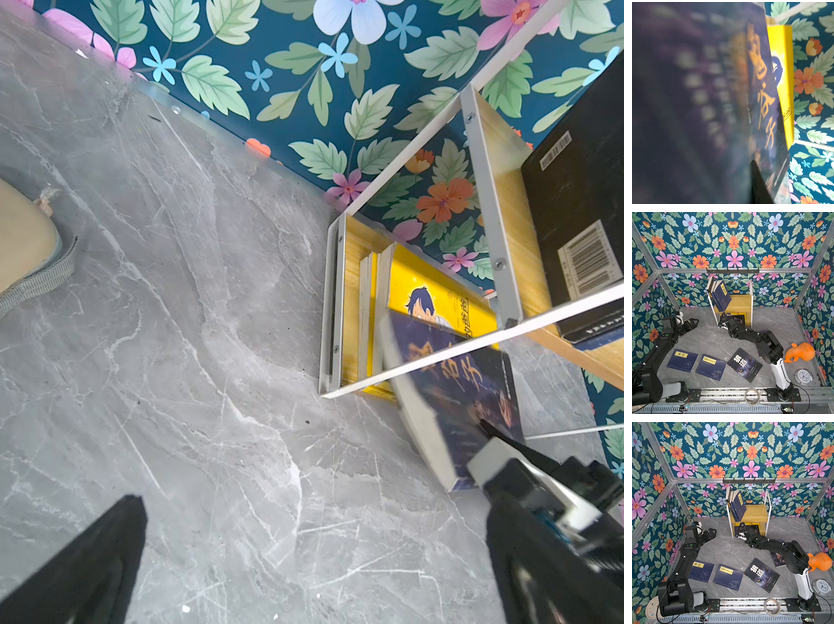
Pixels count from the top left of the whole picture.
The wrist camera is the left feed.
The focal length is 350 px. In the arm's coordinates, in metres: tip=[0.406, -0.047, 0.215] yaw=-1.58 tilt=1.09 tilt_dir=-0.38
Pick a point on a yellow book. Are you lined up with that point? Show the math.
Yellow book: pixel (428, 292)
Where the gripper would land if it went straight down: (147, 524)
Gap right in the image ≈ 0.233 m
Gap up in the image ≈ 0.210 m
Image right, in the arm's axes = (cos(yaw), sin(yaw)) = (cos(-1.58), sin(-1.58)) = (-0.009, -1.000)
Image up, in the arm's axes = (-sin(yaw), cos(yaw)) = (1.000, -0.009)
Move = gap right × image right + gap up × image up = 0.233 × (-0.009, -1.000) + 0.210 × (1.000, -0.009) = (0.208, -0.235) m
Goal = tip + move = (0.406, -0.047) + (0.208, -0.235) = (0.614, -0.282) m
Distance to move = √(0.208² + (-0.235)²) = 0.314 m
Lined up (within 0.02 m)? 0.314 ≥ 0.02, so no
